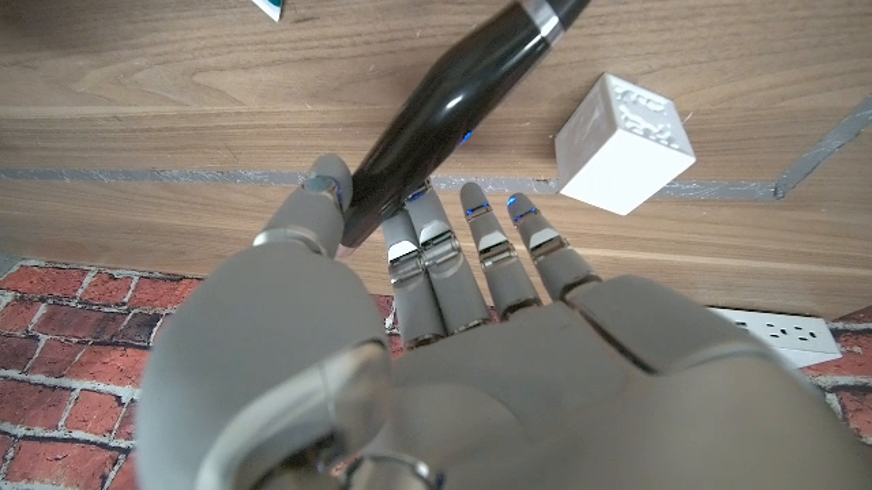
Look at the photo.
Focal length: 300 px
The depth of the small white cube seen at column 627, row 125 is 17.8 centimeters.
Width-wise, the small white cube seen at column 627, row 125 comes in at 7.2 centimeters.
